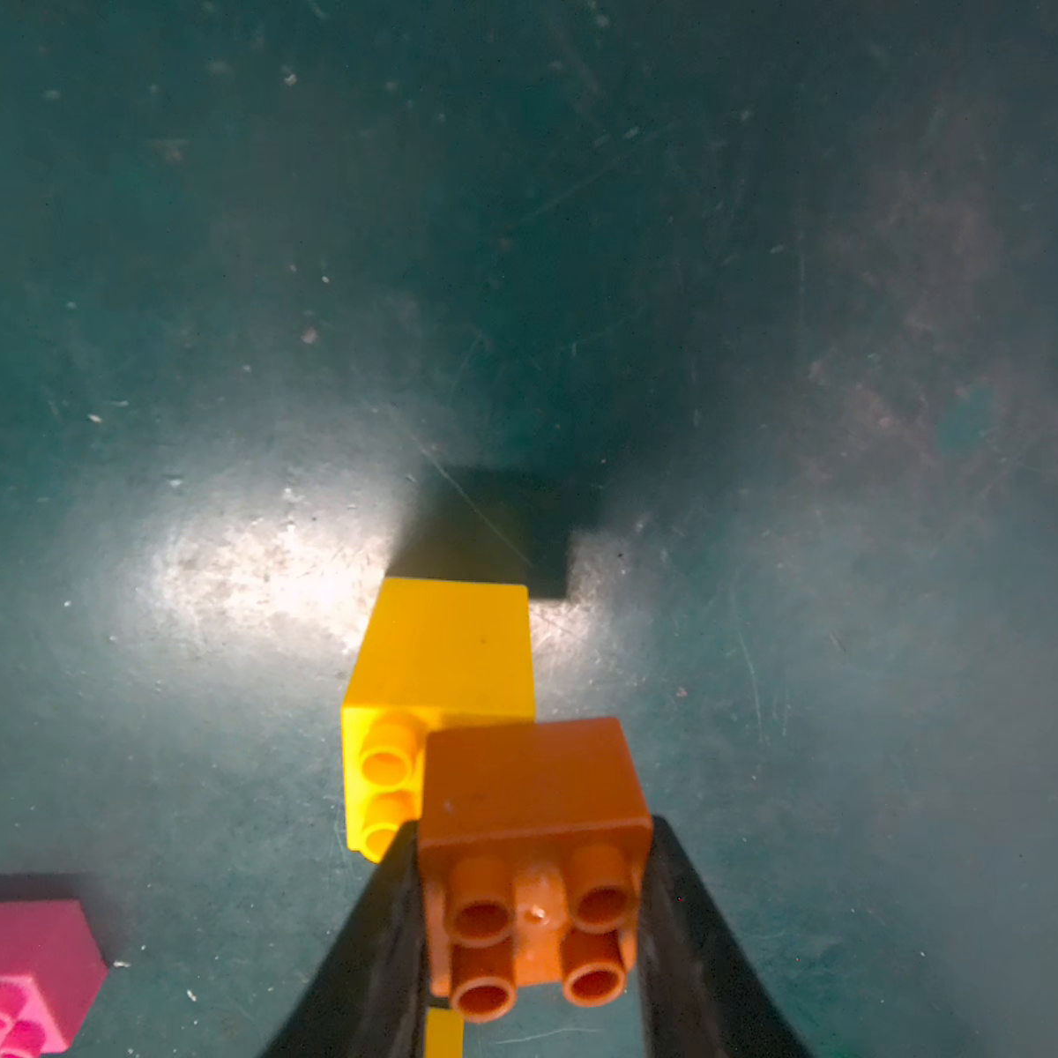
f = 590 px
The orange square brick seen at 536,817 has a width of 2.8 cm.
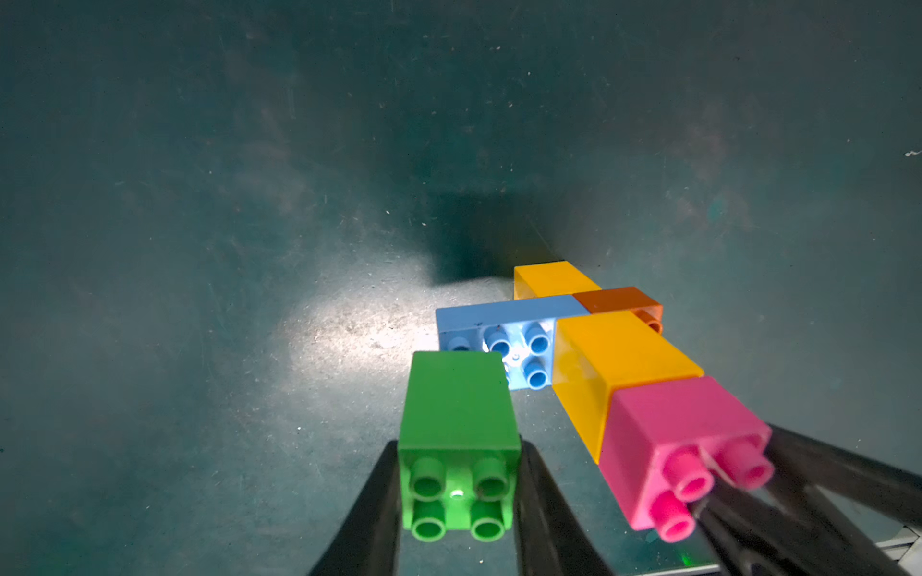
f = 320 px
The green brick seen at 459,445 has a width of 3.1 cm.
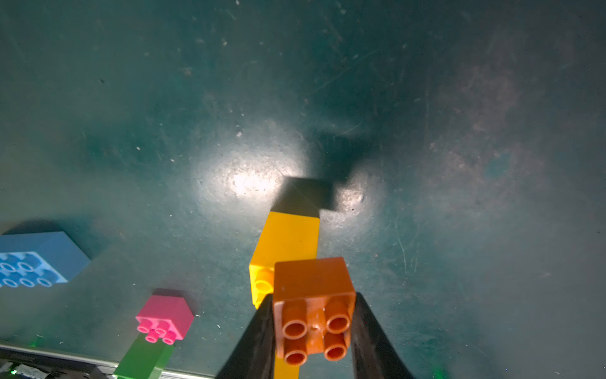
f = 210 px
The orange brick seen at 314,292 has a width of 2.9 cm.
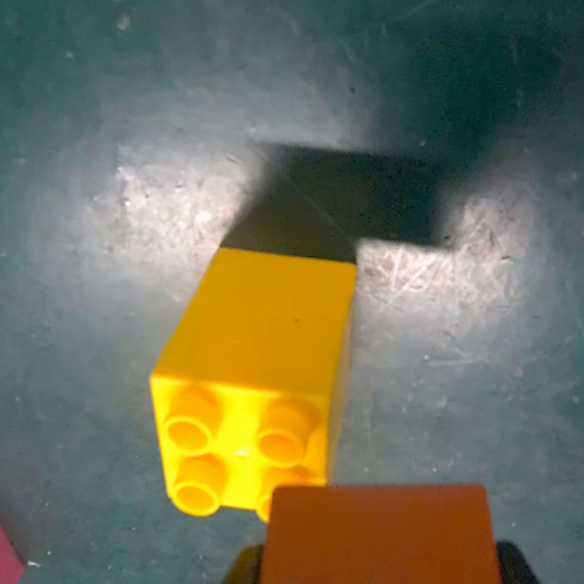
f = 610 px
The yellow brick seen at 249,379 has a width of 3.4 cm.
